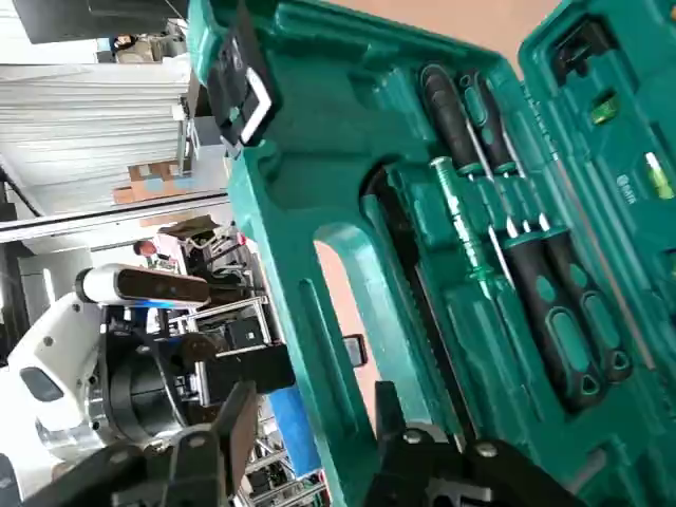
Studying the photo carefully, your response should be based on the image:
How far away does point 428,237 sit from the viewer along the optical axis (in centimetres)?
21.6

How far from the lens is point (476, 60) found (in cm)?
29.3

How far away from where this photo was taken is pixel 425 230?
21.7 centimetres

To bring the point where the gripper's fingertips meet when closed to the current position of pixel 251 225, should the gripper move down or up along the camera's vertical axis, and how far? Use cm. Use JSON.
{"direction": "up", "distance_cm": 6.7}

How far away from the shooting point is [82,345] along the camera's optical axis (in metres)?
0.288

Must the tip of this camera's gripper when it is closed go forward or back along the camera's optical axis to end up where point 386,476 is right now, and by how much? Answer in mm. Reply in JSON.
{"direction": "back", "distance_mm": 72}

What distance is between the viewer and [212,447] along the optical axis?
105 millimetres

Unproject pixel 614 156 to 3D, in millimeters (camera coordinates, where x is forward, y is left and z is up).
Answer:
(282, -191, 69)

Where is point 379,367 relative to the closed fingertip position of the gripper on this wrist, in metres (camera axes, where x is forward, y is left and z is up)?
(0.042, -0.028, 0.001)

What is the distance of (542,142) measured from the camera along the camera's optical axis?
301 millimetres

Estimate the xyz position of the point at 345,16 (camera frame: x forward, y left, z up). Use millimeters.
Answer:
(214, -3, 126)

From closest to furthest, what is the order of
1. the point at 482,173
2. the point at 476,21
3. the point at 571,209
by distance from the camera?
the point at 482,173 < the point at 571,209 < the point at 476,21

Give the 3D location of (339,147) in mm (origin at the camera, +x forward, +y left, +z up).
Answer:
(206, 0, 54)

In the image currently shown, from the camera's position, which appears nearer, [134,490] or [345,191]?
[134,490]

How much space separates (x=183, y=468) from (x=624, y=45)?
0.336m

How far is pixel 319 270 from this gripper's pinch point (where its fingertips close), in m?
0.050

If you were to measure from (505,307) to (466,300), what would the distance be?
0.99 inches

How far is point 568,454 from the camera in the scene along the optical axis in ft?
0.687

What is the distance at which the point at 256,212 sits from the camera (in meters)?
0.167

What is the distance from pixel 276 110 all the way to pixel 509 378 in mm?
171

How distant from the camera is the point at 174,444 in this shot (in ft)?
0.342

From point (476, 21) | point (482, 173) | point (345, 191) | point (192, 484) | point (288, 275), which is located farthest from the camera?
point (476, 21)

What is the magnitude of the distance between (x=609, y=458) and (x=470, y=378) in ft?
0.340

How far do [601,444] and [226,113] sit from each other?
0.855 feet

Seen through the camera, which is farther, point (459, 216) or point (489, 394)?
point (459, 216)

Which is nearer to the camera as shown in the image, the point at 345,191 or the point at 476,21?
the point at 345,191

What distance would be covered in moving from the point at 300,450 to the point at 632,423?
765 mm
